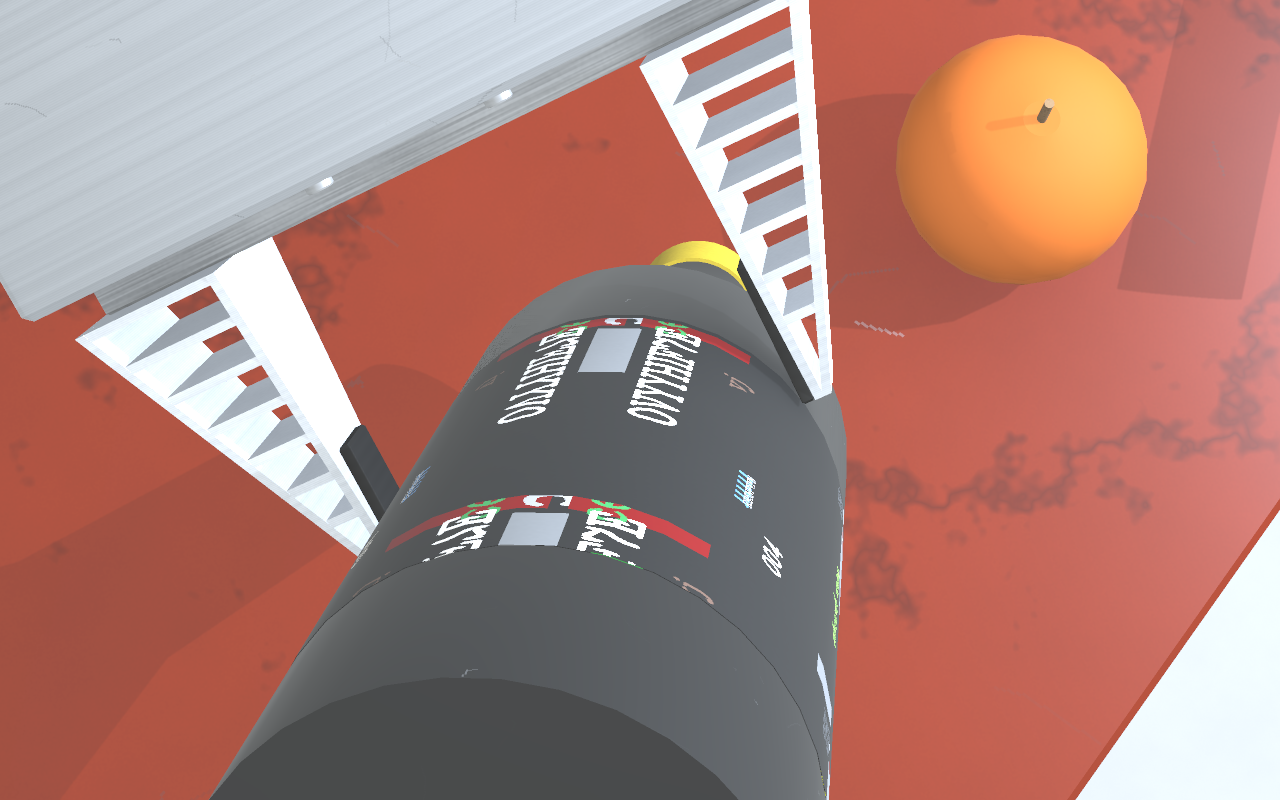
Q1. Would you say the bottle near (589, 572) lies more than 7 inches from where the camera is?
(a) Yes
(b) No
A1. a

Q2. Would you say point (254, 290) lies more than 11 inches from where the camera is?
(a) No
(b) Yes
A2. b

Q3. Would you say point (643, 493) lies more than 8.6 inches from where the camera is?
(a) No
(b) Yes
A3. b

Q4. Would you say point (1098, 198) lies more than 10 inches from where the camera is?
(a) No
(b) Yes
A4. b

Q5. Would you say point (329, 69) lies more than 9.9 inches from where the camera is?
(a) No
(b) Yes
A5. b

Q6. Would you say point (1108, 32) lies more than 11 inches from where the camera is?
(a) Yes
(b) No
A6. a

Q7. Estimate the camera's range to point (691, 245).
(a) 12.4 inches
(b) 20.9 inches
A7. b

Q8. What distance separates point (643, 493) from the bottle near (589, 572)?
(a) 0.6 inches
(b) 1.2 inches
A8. b

